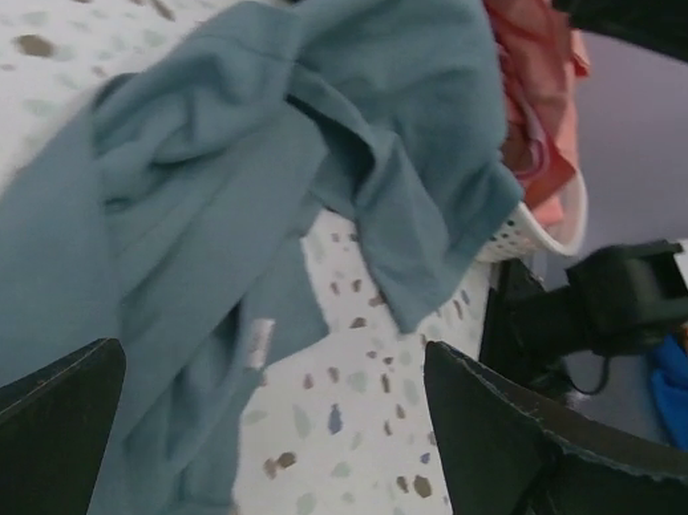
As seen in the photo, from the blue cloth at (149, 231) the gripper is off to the right.
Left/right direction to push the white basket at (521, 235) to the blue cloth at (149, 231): left.
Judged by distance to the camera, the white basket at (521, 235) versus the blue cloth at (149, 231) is farther.
